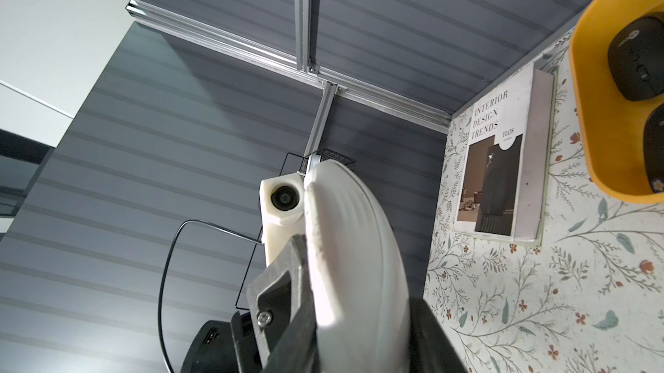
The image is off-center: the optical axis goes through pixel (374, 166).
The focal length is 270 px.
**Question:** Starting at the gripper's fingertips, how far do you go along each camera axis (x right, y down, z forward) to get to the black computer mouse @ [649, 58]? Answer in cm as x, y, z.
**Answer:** 29.4, -15.0, 18.1

